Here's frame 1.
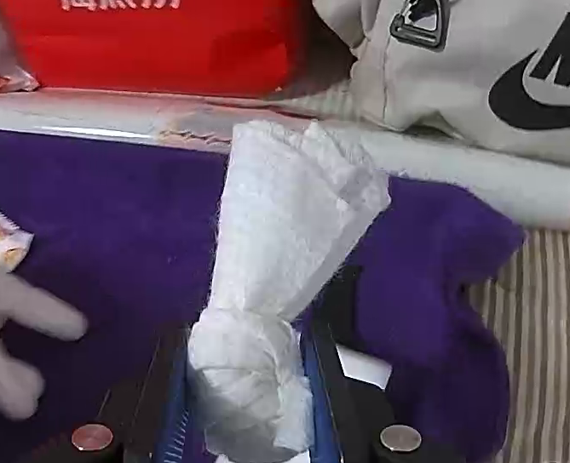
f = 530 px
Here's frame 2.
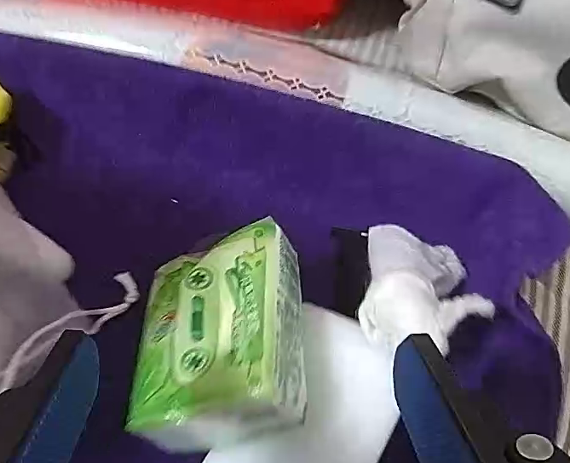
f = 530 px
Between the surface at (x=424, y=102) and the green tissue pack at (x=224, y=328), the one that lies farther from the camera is the surface at (x=424, y=102).
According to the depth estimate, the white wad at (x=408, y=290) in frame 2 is 167mm from the camera.
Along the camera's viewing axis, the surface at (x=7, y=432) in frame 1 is 219mm out.
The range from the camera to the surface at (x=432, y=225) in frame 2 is 233mm.
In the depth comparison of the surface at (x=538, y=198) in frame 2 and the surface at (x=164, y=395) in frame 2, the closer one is the surface at (x=164, y=395) in frame 2.
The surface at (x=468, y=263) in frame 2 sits 219mm from the camera.
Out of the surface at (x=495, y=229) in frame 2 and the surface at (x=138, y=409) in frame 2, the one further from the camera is the surface at (x=495, y=229) in frame 2.
